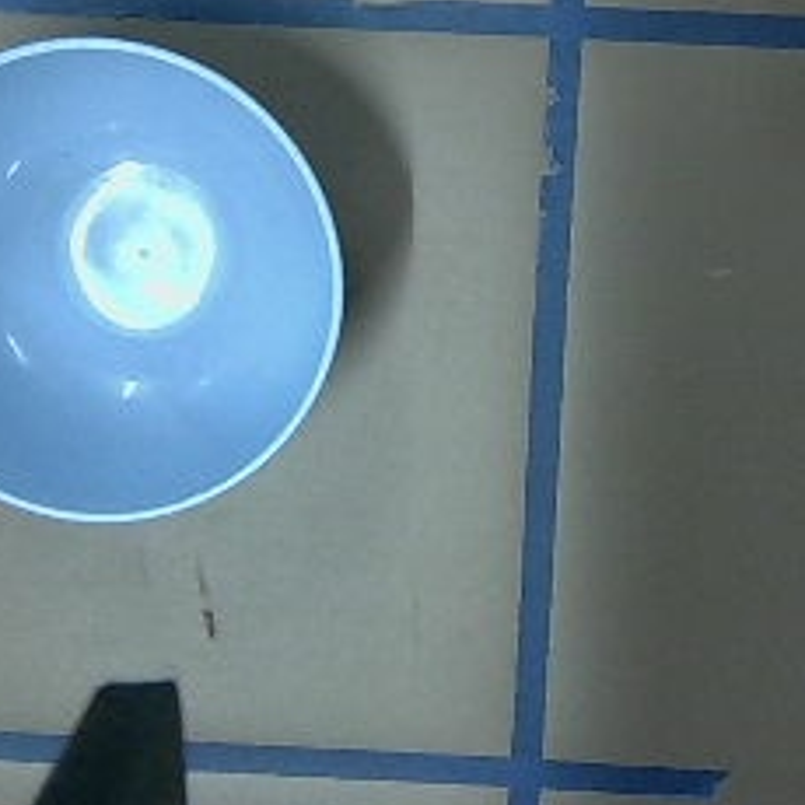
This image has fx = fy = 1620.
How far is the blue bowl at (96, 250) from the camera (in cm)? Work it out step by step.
Actual size ≈ 13.5 cm
Edge pixels: (98, 40), (98, 519)
Size in pixels = 519 − 40 = 479 px
Depth = focal length × actual size / size in pixels = 1620 × 13.5 / 479 = 45.7 cm
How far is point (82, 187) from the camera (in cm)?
49.2
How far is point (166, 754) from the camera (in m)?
0.141
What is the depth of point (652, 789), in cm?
52.0
